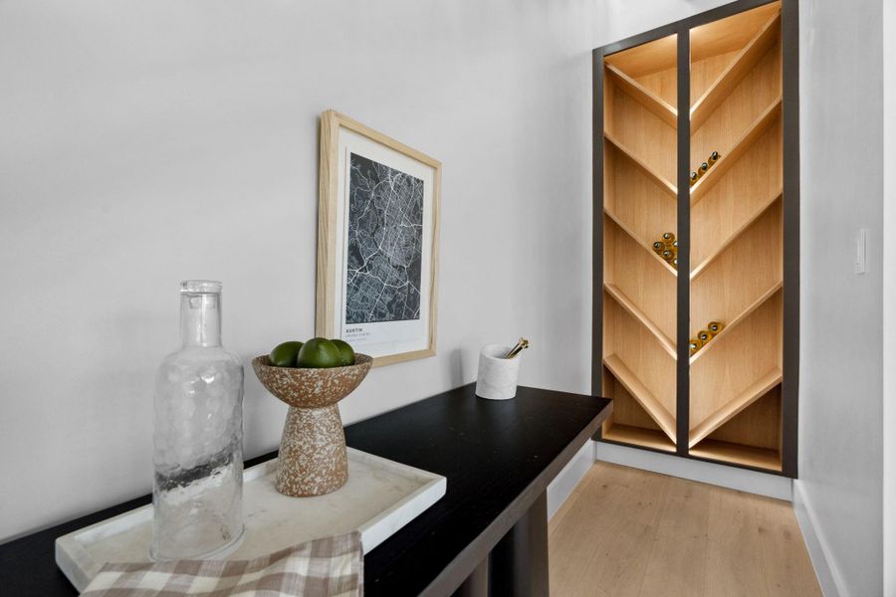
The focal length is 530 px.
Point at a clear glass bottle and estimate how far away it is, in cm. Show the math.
Pixel: (197, 437)
Endpoints: (195, 556), (201, 280)
Size in pixels = √((201 − 195)² + (556 − 280)²) = 276 px
Actual size ≈ 29.5 cm
Distance from the camera = focal length × actual size / size in pixels = 530 × 29.5 / 276 = 56.6 cm
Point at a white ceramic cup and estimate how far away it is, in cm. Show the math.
Pixel: (497, 373)
Endpoints: (496, 399), (498, 344)
Size in pixels = √((498 − 496)² + (399 − 344)²) = 55 px
Actual size ≈ 12.0 cm
Distance from the camera = focal length × actual size / size in pixels = 530 × 12.0 / 55 = 115.6 cm
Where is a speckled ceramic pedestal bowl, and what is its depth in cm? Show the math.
Pixel: (312, 424)
Endpoints: (311, 495), (313, 369)
Size in pixels = √((313 − 311)² + (495 − 369)²) = 126 px
Actual size ≈ 15.7 cm
Distance from the camera = focal length × actual size / size in pixels = 530 × 15.7 / 126 = 66.0 cm
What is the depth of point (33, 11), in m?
0.596
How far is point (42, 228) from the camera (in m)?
0.603
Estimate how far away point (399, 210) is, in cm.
104.8
